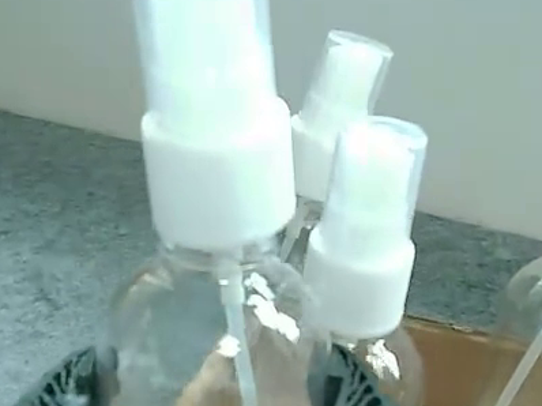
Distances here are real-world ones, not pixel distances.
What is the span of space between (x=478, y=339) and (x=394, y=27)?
20.8cm

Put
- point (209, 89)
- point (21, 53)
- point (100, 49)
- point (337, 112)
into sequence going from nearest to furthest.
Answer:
1. point (209, 89)
2. point (337, 112)
3. point (100, 49)
4. point (21, 53)

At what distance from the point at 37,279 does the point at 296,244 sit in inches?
7.30

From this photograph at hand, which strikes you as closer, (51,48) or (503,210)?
(503,210)

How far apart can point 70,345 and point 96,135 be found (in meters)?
0.257

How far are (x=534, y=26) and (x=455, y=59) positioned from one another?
42 mm

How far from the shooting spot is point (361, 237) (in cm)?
11.9

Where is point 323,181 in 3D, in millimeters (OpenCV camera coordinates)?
(14, -6, 169)

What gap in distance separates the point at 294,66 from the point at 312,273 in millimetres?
300

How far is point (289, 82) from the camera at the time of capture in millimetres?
412

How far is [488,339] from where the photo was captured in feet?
0.749

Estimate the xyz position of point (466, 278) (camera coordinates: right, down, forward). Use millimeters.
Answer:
(104, 41, 334)

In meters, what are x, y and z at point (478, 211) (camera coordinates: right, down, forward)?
(0.128, 0.006, 0.391)

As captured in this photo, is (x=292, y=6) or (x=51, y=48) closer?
(x=292, y=6)

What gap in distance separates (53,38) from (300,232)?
0.379 metres

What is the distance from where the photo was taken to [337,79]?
0.532 feet

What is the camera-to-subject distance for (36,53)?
50.0cm

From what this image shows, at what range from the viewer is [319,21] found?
0.389 metres

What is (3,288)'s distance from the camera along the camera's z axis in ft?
1.002

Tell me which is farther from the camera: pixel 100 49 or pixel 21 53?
pixel 21 53

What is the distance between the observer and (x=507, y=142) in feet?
1.208

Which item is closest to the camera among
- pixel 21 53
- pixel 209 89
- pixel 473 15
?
pixel 209 89

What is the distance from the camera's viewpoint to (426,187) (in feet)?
1.308
